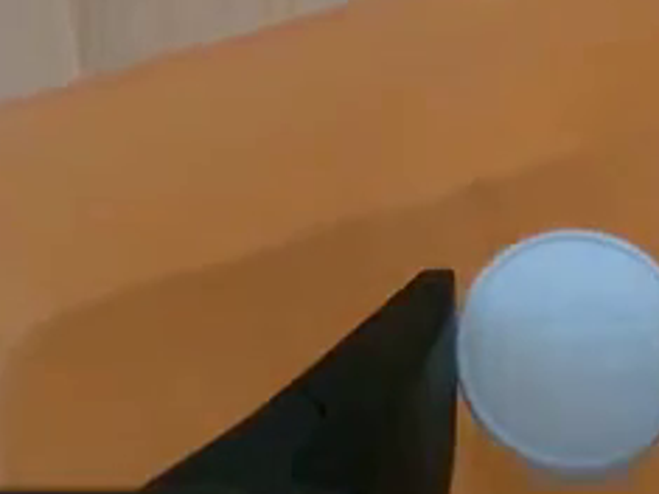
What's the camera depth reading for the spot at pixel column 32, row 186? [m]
about 0.191 m
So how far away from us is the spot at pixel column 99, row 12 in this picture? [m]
about 0.197 m
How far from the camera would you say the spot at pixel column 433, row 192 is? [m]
about 0.173 m
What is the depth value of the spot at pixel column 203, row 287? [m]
about 0.179 m
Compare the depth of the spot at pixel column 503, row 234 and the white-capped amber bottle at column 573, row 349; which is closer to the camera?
the white-capped amber bottle at column 573, row 349
